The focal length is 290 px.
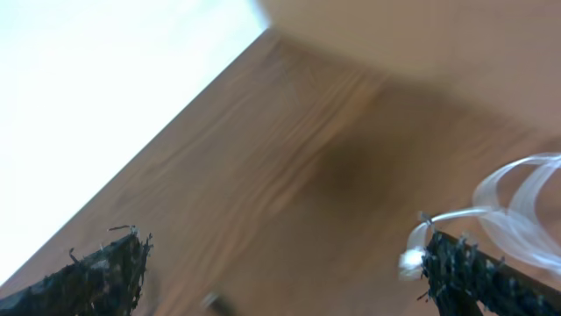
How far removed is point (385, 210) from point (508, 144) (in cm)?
15.0

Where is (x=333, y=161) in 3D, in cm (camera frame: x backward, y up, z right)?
(-39.1, -0.7, 7.7)

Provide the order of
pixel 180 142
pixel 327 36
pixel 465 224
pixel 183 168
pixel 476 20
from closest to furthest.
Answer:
pixel 476 20 < pixel 465 224 < pixel 327 36 < pixel 183 168 < pixel 180 142

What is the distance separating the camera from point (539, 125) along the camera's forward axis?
305mm

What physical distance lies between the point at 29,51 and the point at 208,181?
1.076ft

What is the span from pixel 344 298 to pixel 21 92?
1.809 ft

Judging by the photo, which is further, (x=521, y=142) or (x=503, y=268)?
(x=521, y=142)

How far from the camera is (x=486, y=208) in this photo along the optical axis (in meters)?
0.288

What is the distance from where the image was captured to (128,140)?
1.882ft

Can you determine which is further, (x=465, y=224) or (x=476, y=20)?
(x=465, y=224)

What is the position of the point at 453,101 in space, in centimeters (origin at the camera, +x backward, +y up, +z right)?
(-36.1, 7.0, 22.5)

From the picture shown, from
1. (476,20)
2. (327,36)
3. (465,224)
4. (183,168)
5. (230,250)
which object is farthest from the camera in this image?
(183,168)

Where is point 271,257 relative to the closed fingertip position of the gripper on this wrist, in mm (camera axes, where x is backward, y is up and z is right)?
(-264, -93, -8)

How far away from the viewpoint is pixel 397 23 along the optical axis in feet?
1.123

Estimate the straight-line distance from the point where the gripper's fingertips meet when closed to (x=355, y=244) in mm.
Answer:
255

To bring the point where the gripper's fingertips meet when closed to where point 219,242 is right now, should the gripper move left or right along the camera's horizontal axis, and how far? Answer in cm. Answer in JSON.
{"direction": "left", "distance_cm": 8.2}

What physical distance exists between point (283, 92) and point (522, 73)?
12.80 inches

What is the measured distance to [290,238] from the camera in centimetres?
36.1

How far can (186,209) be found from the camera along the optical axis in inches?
18.16

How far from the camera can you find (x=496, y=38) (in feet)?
0.872

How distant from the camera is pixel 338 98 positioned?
0.443 meters

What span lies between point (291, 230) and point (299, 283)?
0.065 metres

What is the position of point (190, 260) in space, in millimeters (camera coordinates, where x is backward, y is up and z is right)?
(-408, -149, -125)

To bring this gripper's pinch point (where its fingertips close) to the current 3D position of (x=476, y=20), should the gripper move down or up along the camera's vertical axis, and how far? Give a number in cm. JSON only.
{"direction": "up", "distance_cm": 16.3}

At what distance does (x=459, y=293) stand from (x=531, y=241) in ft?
0.882

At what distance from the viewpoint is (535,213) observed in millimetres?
269
